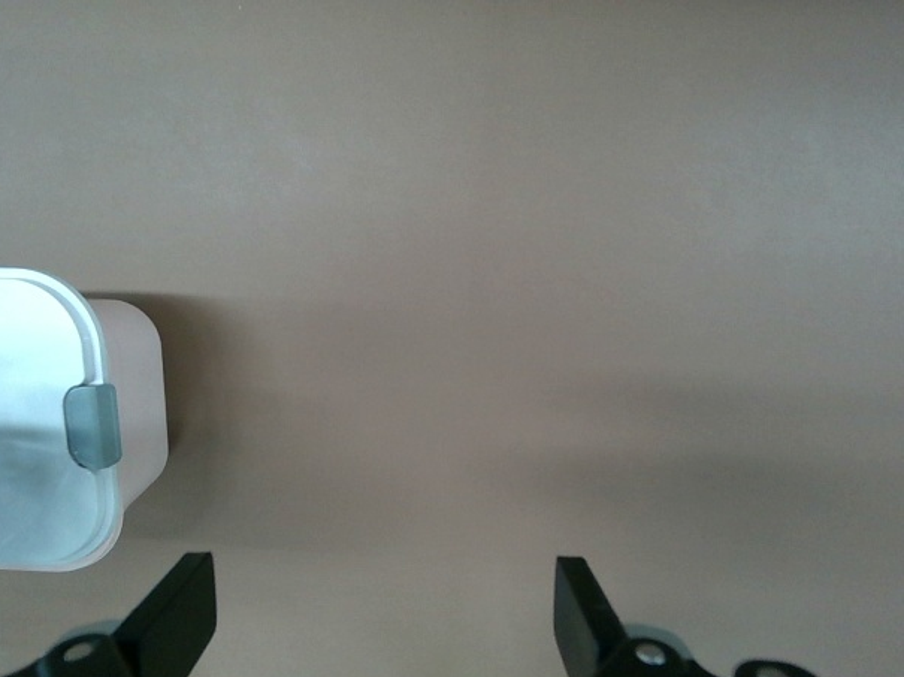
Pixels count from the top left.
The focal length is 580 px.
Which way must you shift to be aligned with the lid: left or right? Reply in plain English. The lid? left.
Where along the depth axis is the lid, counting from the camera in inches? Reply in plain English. I'd estimate 17.1 inches.
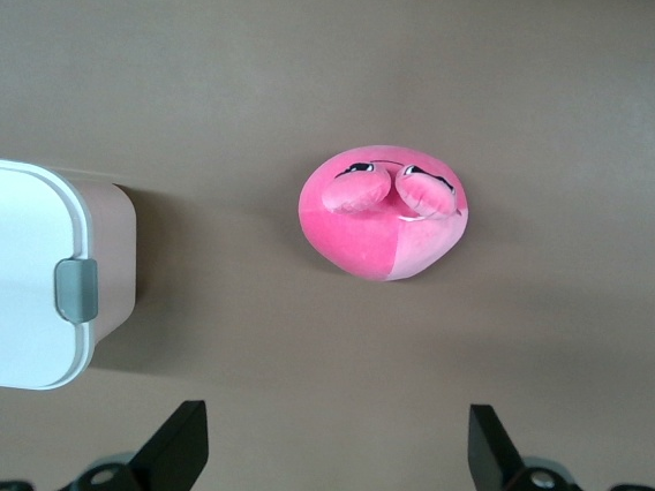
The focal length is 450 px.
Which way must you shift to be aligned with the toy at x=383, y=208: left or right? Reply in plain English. The toy at x=383, y=208? right.
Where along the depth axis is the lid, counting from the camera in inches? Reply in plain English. I'd estimate 17.1 inches.
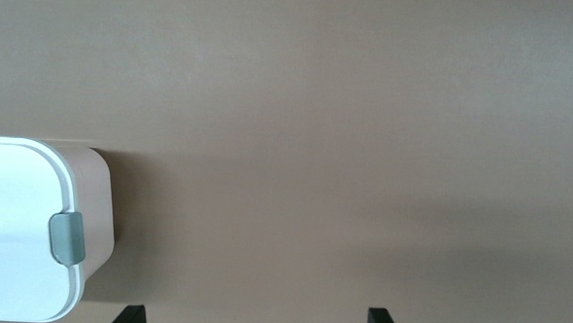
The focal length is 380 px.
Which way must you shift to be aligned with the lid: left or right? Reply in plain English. The lid? left.
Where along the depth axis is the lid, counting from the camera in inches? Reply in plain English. I'd estimate 17.6 inches.
